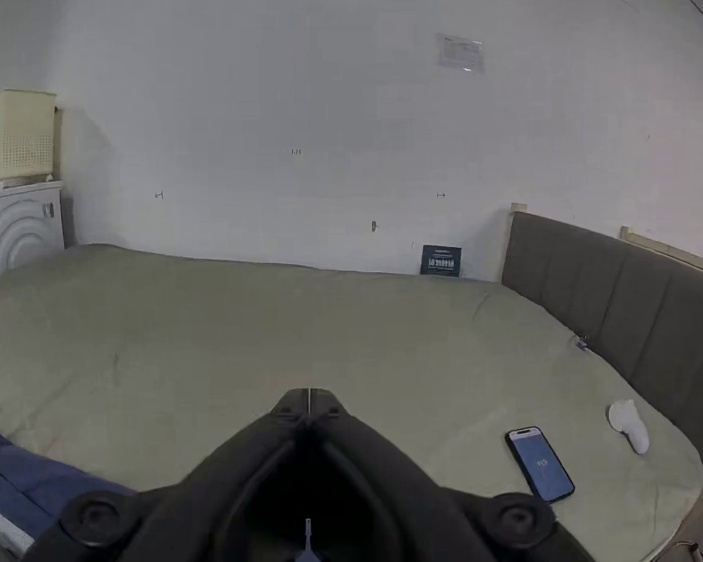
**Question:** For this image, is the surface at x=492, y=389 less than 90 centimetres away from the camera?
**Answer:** yes

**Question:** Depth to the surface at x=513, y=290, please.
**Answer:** 113 centimetres

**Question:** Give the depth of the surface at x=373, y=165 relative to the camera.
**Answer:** 119 centimetres

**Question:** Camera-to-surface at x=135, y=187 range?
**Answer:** 117 centimetres

